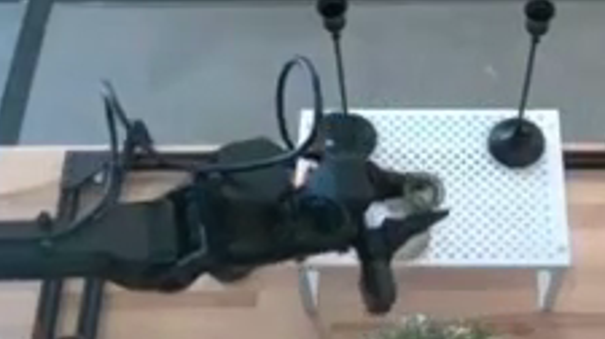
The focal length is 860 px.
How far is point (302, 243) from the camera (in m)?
0.739
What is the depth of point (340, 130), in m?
0.769
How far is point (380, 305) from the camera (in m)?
0.735
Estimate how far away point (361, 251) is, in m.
0.758
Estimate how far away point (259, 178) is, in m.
0.661
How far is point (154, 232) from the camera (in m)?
0.709
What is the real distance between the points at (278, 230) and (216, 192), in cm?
8.9
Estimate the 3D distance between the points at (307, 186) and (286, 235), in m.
0.046
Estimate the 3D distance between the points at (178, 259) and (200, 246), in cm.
2.2
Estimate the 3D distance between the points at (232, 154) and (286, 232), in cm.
9.2
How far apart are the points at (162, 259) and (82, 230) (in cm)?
7.1
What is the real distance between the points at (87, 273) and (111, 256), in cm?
3.3
